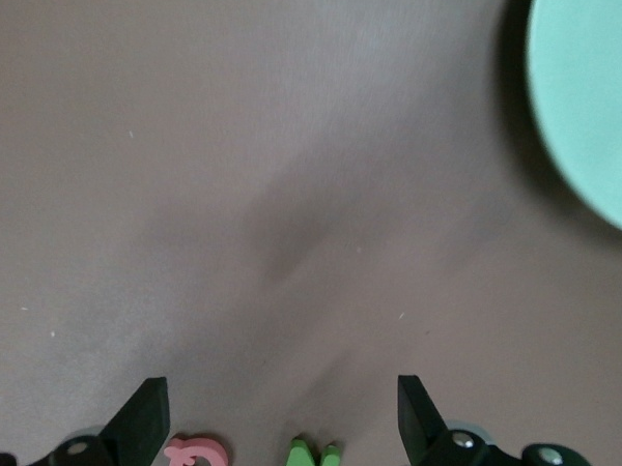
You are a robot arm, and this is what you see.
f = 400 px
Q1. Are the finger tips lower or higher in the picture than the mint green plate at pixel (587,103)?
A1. lower

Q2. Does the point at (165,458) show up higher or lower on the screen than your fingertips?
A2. lower

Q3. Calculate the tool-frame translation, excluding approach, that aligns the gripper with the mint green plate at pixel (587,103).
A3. 15.6 cm to the right, 12.5 cm up

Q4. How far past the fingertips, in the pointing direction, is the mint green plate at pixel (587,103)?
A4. 5.6 cm

